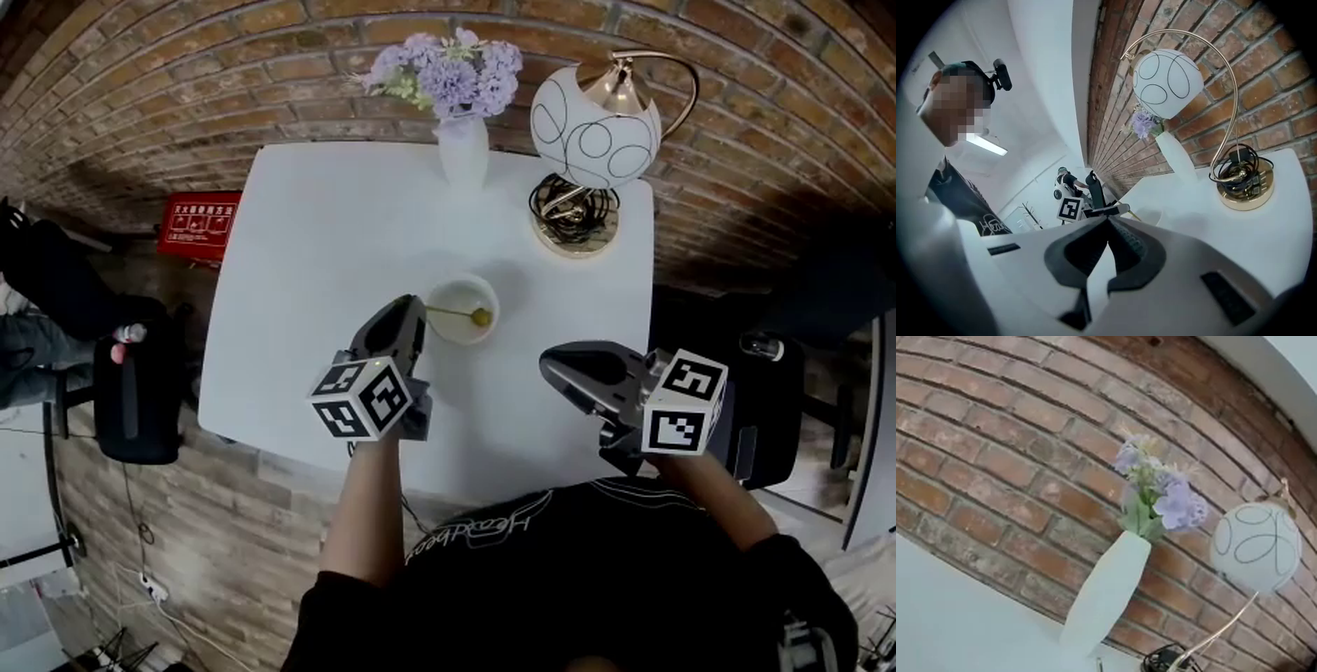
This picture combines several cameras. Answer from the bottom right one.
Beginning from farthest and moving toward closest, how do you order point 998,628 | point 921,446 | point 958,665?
point 921,446 > point 998,628 > point 958,665

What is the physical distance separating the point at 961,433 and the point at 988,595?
0.317 meters

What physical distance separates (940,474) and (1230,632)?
73.1cm

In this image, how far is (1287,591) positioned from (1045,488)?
654 millimetres

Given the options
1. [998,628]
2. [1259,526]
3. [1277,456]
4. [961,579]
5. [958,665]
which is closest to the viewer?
[958,665]

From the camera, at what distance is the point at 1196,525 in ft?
0.969

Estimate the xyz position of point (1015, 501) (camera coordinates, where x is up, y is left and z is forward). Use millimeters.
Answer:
(11, 165, 389)

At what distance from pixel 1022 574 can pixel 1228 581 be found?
17.47 inches

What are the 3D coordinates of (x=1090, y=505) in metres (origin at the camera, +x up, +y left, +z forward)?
(-0.002, 0.030, 0.406)

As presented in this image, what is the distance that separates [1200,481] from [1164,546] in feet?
0.517

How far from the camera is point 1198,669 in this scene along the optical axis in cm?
29.2

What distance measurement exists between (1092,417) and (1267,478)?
418 mm

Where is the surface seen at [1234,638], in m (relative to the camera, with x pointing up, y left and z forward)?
(-0.313, -0.329, 0.419)

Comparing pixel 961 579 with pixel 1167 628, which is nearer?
pixel 961 579

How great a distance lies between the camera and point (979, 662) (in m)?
0.180

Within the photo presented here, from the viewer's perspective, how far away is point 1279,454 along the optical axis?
0.485 m

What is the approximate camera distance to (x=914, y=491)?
1.206 ft

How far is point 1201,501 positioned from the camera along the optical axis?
0.306 m

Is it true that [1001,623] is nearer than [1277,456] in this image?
Yes

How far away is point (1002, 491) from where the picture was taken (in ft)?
1.276

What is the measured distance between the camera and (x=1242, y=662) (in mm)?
414

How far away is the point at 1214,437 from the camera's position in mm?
460
